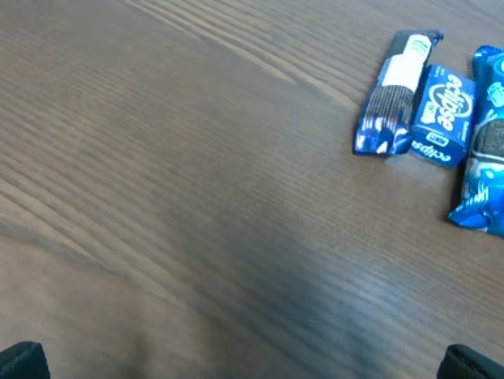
Do your fingertips sit right of the Oreo packet seen at x=502, y=208?
a. No
b. Yes
a. No
Would moving the gripper ahead by 0.1 m leave its fingertips short of the bar packet seen at x=383, y=135?
a. Yes
b. No
a. Yes
is the blue Eclipse gum pack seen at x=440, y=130 close enough for the fingertips if they can only reach 0.4 m?
a. No
b. Yes
b. Yes
Someone wants to drag the bar packet seen at x=383, y=135 to the Oreo packet seen at x=502, y=208. Do they drag it right or left in the picture?
a. left
b. right
b. right
Would the fingertips stop short of the Oreo packet seen at x=502, y=208 with the gripper advancing 0.26 m?
a. No
b. Yes
a. No
Looking at the picture, is the Oreo packet seen at x=502, y=208 down or up from the blue Eclipse gum pack? Just say which.
a. up
b. down
b. down
Which vertical direction in the frame gets the Oreo packet seen at x=502, y=208 over to the bar packet seen at x=383, y=135?
a. down
b. up
b. up
